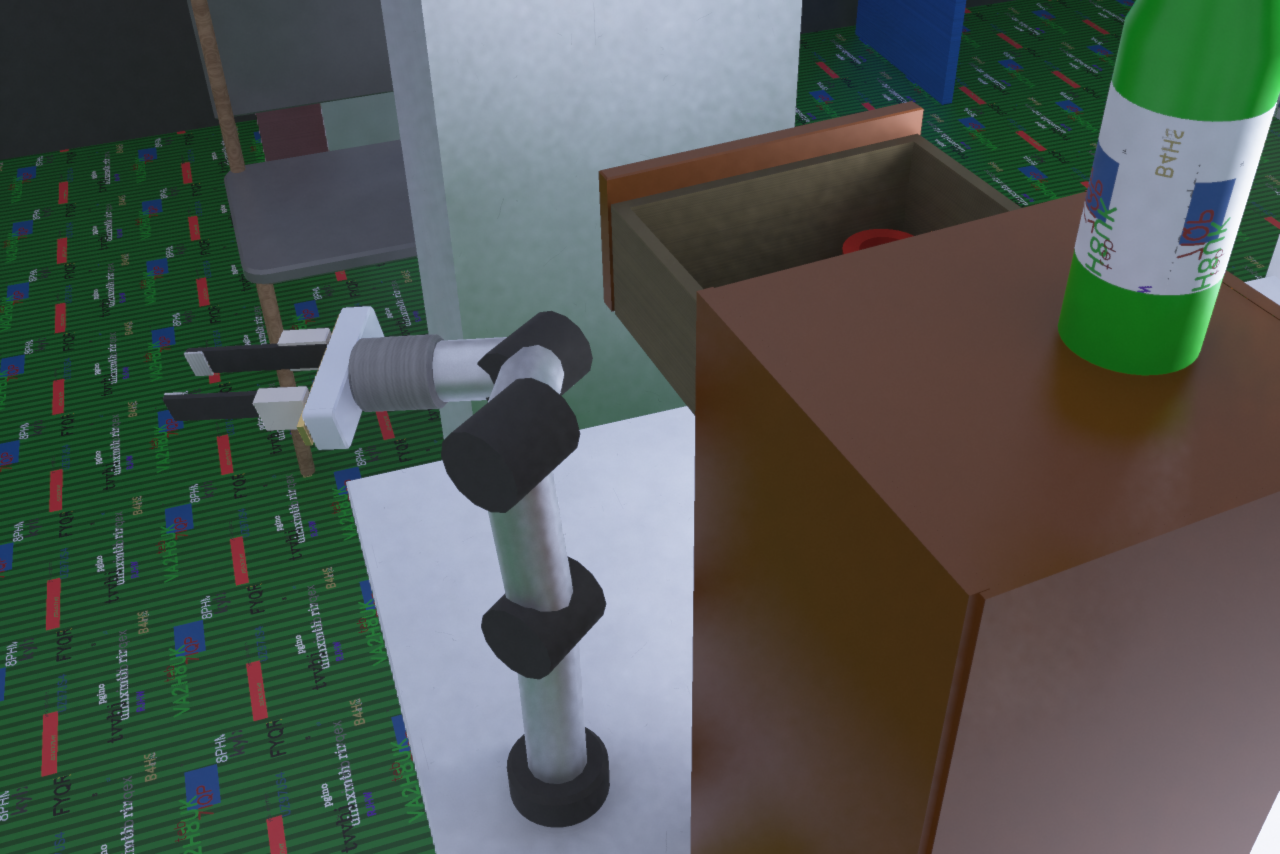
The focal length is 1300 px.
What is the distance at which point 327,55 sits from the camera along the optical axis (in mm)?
2430

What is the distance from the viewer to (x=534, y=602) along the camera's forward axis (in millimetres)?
841

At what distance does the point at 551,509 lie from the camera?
2.656 feet

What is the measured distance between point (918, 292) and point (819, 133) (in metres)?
0.193

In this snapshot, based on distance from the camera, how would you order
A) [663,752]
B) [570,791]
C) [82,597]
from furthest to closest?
[82,597] > [663,752] > [570,791]

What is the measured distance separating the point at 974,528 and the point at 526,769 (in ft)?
1.895

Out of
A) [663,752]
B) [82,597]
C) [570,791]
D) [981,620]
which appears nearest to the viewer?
[981,620]

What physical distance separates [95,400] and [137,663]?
78.1cm

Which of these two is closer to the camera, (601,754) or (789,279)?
(789,279)

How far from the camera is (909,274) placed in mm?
612

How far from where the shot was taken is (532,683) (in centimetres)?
89.1

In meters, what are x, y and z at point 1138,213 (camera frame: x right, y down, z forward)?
(0.194, -0.083, 0.506)

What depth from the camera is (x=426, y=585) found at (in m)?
1.169

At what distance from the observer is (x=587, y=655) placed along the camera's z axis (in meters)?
1.101

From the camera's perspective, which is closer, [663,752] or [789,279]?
[789,279]

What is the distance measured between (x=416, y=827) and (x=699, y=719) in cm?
122.2

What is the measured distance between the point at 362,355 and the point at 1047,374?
0.543m

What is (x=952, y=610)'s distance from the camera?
18.18 inches

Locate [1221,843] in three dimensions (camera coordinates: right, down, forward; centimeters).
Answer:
(30.1, 21.6, 67.3)

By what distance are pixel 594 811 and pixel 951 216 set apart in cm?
50.9

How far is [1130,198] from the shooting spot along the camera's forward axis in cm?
50.5

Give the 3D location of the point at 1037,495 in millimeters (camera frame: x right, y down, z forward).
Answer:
(150, 26, 489)
